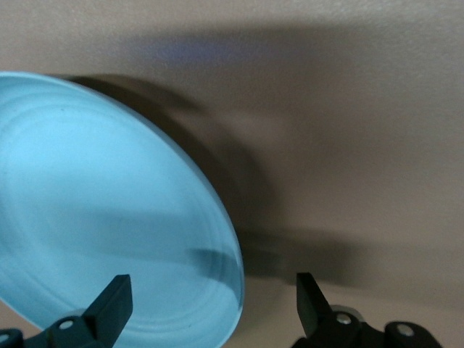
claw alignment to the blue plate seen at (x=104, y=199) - 67 millimetres to the left and 44 millimetres up
